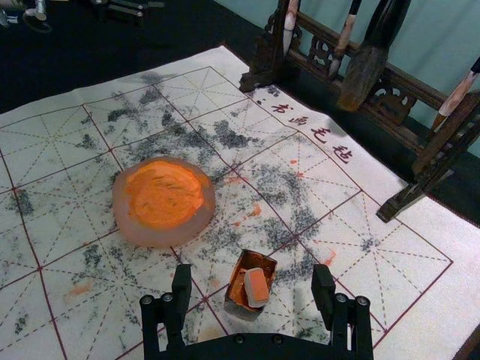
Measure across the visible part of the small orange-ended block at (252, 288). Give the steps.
Physical size ~ 1.3 cm
Edges: (245, 290), (266, 285)
Size in the image = sqrt((266 - 245)**2 + (290 - 285)**2) = 22 px
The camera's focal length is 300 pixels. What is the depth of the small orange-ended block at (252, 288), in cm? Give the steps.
Depth = focal length * physical size / size in the image = 300 * 1.3 / 22 = 17.7 cm
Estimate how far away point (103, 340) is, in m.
0.21
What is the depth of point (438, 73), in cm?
35.2
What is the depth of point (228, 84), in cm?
42.8
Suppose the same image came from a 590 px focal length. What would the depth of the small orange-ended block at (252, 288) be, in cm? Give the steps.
Depth = focal length * physical size / size in the image = 590 * 1.3 / 22 = 34.9 cm
